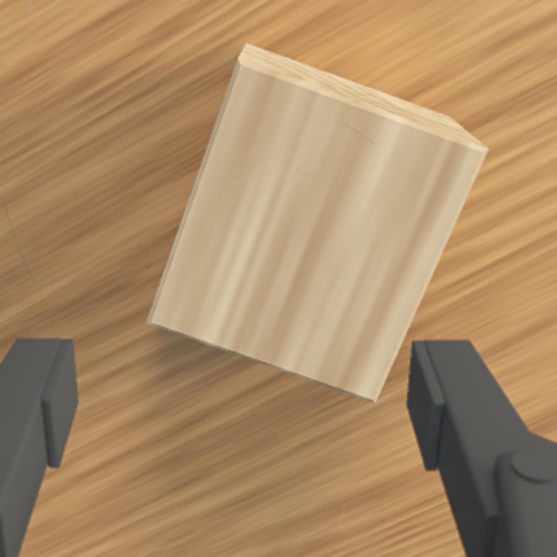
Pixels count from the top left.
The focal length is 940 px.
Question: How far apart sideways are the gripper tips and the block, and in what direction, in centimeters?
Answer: right: 1.6cm

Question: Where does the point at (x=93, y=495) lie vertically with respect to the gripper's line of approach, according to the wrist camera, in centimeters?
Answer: down: 12.3cm

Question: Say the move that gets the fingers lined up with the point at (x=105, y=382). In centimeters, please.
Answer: left: 4.0cm and down: 8.5cm

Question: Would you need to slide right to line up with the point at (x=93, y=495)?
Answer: no

